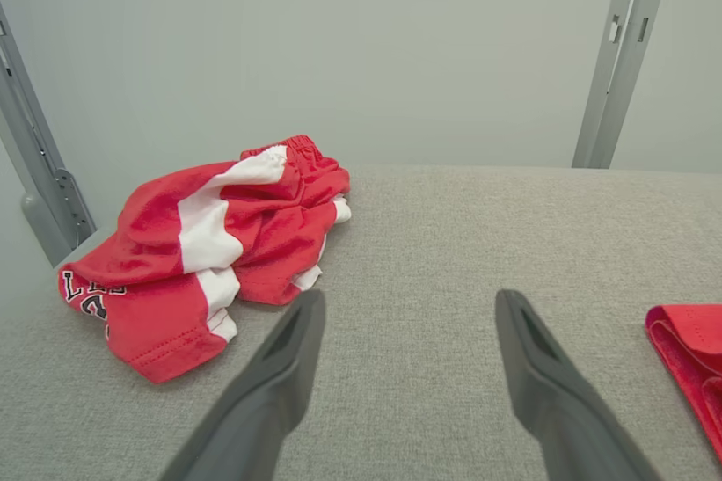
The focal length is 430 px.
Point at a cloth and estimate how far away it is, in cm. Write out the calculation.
Pixel: (224, 224)
Edge pixels: (162, 176), (253, 301)
Apparent size = sqrt((253 - 162)**2 + (301 - 176)**2) = 155 px
Actual size ~ 9.8 cm
Distance = focal length * actual size / apparent size = 430 * 9.8 / 155 = 27.2 cm
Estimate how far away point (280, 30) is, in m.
0.68
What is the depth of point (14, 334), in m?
0.28
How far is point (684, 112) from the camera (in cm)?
73.2
